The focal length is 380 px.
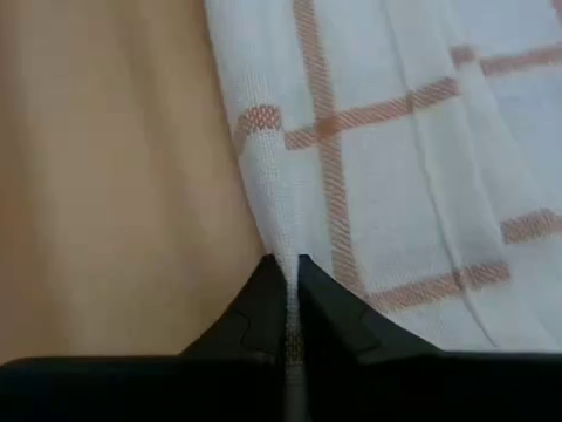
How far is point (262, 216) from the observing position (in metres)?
0.114

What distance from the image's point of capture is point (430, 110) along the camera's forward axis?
12.7cm

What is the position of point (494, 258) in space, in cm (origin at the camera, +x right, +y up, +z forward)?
(6.5, -1.5, 12.0)

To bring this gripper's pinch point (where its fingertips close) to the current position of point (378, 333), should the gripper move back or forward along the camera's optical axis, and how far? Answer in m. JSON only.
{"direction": "back", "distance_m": 0.045}

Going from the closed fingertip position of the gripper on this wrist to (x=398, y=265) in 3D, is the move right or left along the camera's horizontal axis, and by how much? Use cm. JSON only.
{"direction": "right", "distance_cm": 3.3}

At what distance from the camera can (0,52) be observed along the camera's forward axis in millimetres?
126

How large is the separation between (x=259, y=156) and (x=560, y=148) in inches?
3.94

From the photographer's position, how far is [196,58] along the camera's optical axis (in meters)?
0.129

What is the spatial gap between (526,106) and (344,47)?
6.4 centimetres

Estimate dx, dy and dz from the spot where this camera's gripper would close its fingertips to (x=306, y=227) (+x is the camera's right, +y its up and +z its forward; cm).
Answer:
(0.5, 1.4, 0.9)

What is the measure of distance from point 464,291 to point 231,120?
89 millimetres

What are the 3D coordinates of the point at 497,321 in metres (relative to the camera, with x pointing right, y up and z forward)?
(0.064, -0.033, 0.117)

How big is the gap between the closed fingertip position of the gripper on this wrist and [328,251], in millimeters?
16

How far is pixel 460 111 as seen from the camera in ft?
0.419

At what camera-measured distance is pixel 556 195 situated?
0.127 m

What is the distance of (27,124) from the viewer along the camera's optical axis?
0.398 ft

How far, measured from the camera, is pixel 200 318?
0.112 metres

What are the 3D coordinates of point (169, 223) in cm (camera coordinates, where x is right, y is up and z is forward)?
(-3.5, -0.4, 11.7)

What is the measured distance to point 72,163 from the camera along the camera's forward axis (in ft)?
0.392

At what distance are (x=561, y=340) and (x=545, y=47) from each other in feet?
0.319

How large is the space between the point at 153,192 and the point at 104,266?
0.090ft

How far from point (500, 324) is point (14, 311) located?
0.147 m
